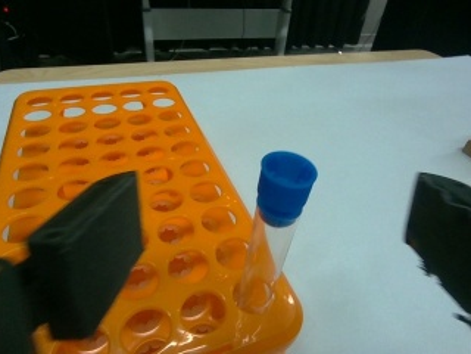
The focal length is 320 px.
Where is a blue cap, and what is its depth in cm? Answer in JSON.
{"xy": [289, 174], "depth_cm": 9.3}
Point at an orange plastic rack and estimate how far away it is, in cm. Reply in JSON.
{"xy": [91, 132], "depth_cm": 21.7}
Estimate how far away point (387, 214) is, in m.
0.254
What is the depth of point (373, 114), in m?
0.387
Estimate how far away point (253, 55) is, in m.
2.177
